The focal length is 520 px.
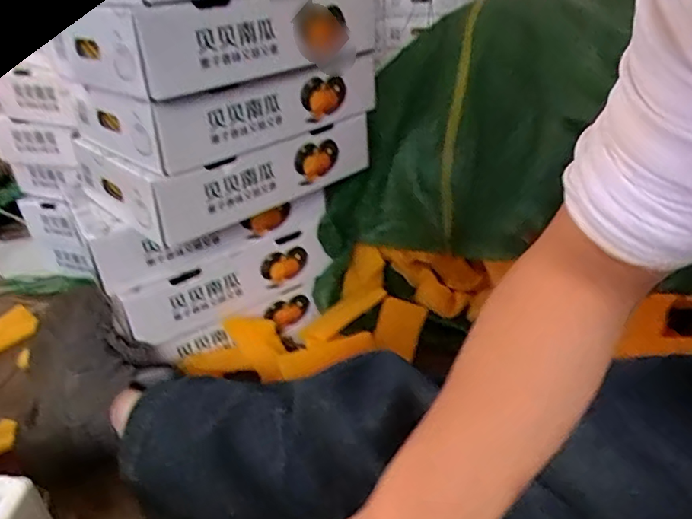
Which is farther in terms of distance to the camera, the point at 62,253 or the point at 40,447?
the point at 62,253

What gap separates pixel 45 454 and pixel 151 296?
226mm

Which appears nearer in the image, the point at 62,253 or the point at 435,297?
the point at 435,297

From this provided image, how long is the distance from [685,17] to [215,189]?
0.521m

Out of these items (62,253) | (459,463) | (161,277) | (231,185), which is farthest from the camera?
(62,253)

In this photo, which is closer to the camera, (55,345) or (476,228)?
(55,345)

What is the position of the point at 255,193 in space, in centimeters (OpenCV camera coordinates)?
(-11.9, -8.6, 68.4)

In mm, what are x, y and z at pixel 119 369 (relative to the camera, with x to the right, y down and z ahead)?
(-290, 141, 668)

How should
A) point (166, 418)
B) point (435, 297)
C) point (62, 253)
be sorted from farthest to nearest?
point (62, 253) > point (435, 297) > point (166, 418)

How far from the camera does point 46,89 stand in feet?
2.981

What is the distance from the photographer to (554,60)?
757 mm

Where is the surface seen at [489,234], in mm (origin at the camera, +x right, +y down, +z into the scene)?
(214, -38, 781)

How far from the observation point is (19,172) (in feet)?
3.514

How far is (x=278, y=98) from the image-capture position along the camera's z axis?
646 millimetres

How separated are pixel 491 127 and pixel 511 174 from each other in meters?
0.082

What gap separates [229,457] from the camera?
523 millimetres

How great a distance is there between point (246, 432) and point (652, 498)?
352 millimetres

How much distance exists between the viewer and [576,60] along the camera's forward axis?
2.393 feet

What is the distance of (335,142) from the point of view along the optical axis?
746mm

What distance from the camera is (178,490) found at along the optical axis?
55.2 centimetres

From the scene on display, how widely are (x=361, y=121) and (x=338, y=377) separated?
435 mm

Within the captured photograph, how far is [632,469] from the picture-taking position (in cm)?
33.5

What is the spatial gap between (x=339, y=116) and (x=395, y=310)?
302 mm
